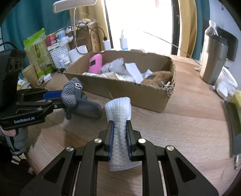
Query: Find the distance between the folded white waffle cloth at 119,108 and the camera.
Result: About 12.9 cm.
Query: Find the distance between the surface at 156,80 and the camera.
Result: About 15.2 cm.
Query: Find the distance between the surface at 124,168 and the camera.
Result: About 8.5 cm.
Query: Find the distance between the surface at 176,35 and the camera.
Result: About 76.9 cm.
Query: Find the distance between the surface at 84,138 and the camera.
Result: About 15.3 cm.
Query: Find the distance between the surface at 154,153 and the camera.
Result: About 6.1 cm.
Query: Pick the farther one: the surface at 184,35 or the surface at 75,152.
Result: The surface at 184,35 is the more distant one.
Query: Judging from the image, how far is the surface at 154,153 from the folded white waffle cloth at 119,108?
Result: The distance is about 7.9 cm.
